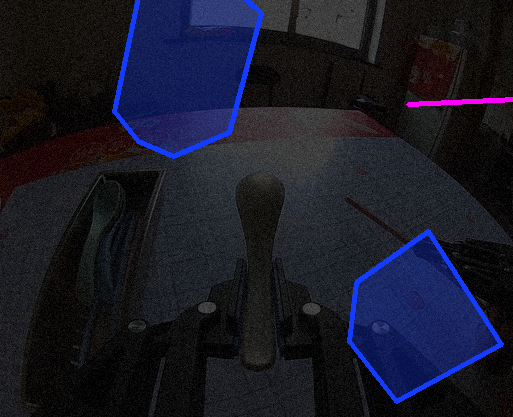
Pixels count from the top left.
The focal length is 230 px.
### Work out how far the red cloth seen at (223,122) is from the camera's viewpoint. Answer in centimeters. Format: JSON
{"value_cm": 48.2}

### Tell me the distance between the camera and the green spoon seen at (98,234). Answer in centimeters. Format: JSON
{"value_cm": 18.8}

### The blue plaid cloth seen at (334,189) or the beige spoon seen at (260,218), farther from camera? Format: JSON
{"value": "blue plaid cloth"}

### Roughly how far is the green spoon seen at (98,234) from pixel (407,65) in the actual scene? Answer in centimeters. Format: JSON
{"value_cm": 216.2}

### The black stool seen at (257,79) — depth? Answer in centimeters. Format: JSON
{"value_cm": 110.6}

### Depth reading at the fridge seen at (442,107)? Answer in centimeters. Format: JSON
{"value_cm": 114.4}

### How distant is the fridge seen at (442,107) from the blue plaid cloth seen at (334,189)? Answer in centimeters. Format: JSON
{"value_cm": 165.7}

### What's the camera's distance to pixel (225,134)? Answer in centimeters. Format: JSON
{"value_cm": 43.1}

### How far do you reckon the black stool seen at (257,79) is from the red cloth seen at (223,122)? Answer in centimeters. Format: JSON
{"value_cm": 80.9}

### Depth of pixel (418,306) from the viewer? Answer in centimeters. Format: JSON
{"value_cm": 18.4}

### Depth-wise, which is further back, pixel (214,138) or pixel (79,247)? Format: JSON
{"value": "pixel (214,138)"}

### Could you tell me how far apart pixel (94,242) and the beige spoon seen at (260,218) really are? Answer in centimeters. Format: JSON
{"value_cm": 16.6}

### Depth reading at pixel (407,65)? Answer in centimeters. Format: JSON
{"value_cm": 130.5}

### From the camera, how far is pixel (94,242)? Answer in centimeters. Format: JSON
{"value_cm": 17.9}

